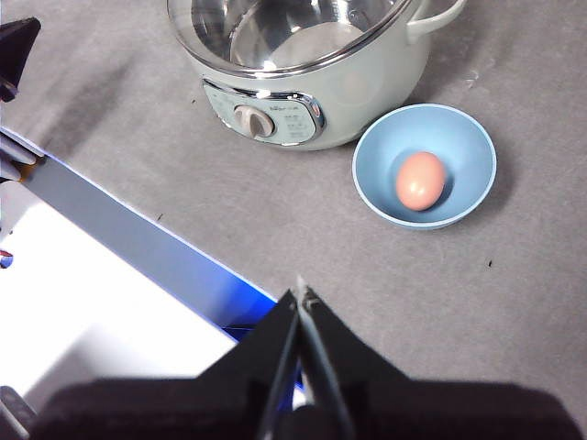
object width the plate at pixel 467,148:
119 millimeters
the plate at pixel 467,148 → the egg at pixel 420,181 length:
56 millimeters
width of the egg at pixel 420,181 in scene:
43 millimeters
